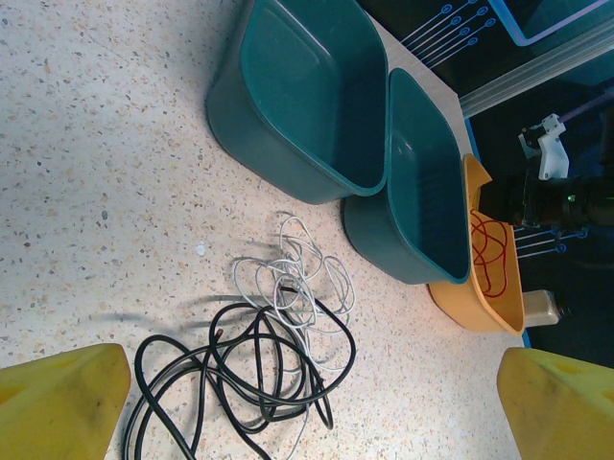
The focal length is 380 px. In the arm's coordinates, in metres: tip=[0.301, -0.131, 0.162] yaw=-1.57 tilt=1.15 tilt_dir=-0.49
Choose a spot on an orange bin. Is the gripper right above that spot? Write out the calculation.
Orange bin: pixel (484, 309)
Where the gripper would land: (99, 387)
Offset right in the image ≈ 0.370 m
Offset up in the image ≈ 0.099 m
Image right, in the arm's axes = (cos(yaw), sin(yaw)) = (cos(-1.57), sin(-1.57)) = (0.001, -1.000)
Image up, in the arm's axes = (-sin(yaw), cos(yaw)) = (1.000, 0.001)
Move = offset right × image right + offset up × image up = 0.370 × (0.001, -1.000) + 0.099 × (1.000, 0.001) = (0.099, -0.370) m
New position = tip + move = (0.301, -0.131) + (0.099, -0.370) = (0.400, -0.501) m
Length of the move = √(0.099² + (-0.370)²) = 0.383 m
Lined up (within 0.02 m)? 0.383 ≥ 0.02, so no
